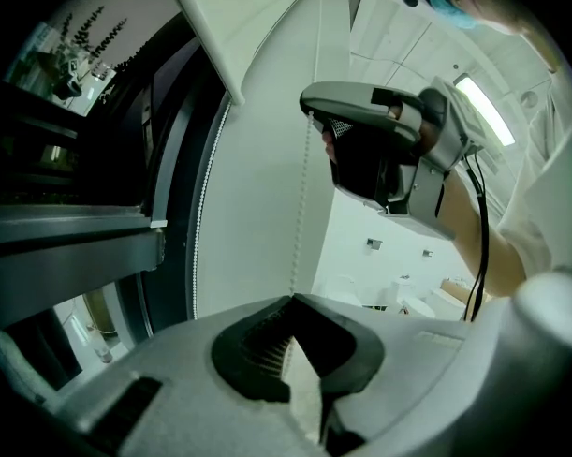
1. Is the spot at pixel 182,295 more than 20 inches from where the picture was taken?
No.
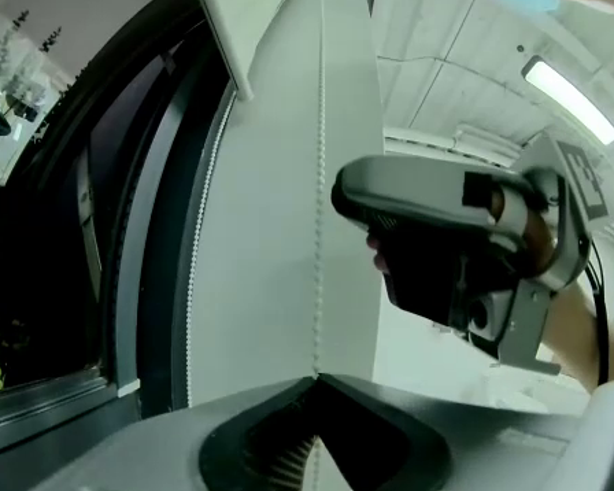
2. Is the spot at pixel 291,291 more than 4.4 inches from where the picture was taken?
Yes.
